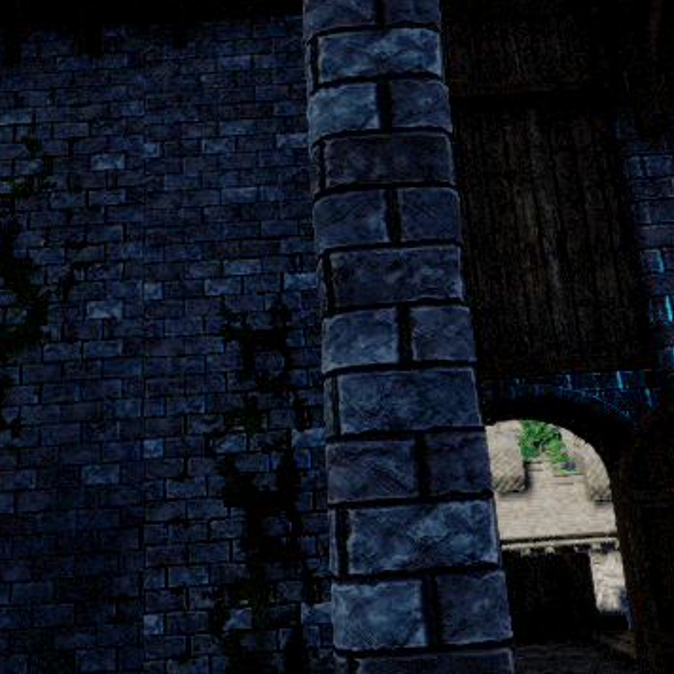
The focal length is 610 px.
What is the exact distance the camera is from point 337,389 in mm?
1816

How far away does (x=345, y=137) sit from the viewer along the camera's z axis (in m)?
2.04

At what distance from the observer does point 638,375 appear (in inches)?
221

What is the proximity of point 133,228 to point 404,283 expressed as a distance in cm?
479

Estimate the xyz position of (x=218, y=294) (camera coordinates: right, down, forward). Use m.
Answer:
(-1.12, -0.38, 5.84)

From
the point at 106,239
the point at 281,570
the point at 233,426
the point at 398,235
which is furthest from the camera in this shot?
the point at 106,239

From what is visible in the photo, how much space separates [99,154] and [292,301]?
2.52m

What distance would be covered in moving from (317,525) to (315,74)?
398 centimetres

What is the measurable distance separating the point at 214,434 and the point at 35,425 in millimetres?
1651

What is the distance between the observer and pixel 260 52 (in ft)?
21.7

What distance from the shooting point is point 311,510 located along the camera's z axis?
17.2 feet

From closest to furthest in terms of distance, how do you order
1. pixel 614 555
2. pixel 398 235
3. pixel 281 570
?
pixel 398 235 < pixel 281 570 < pixel 614 555

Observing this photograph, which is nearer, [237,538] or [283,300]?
[237,538]

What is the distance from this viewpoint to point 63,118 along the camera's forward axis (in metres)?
6.43

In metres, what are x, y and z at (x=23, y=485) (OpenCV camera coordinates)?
(-2.80, 1.34, 5.37)

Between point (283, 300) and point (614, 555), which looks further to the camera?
point (614, 555)

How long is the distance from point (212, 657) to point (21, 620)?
1.68 m

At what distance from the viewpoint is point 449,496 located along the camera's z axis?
1.69 meters

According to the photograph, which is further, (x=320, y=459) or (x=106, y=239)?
(x=106, y=239)

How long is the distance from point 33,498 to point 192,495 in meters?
1.42

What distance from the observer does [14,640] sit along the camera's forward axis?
196 inches

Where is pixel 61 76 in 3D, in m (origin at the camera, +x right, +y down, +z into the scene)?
(-2.85, -2.66, 6.58)

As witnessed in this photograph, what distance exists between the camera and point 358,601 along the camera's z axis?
1618 millimetres
